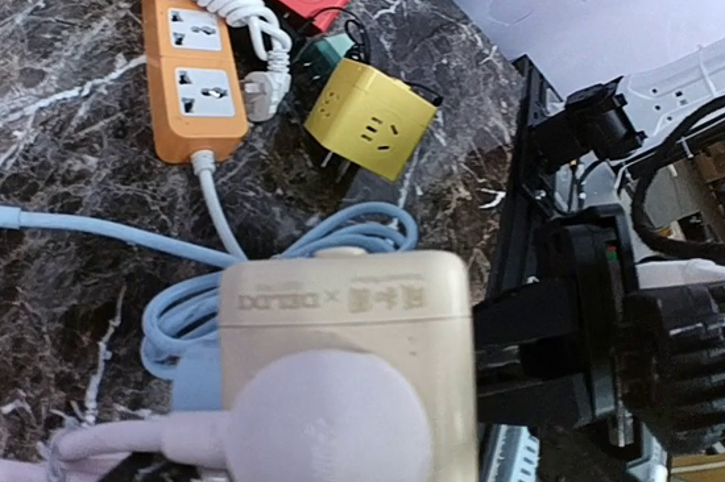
After swapping the orange two-outlet strip at column 191, row 75 with the cream cube socket at column 347, row 310, is the orange two-outlet strip at column 191, row 75 on the right or left side of the cream cube socket at column 347, row 310, as seen by the camera?
(1) left (2) right
(2)
From the camera's viewpoint, on which side of the yellow cube at column 369, row 121 is the orange two-outlet strip at column 191, row 75 located: right or left?
(1) right (2) left
(2)
If the lens is focused on the round pale lilac plug at column 330, row 444, should I tell the photographer to turn the focus nearer or farther to sharpen the yellow cube at column 369, row 121?
(1) nearer (2) farther
(2)
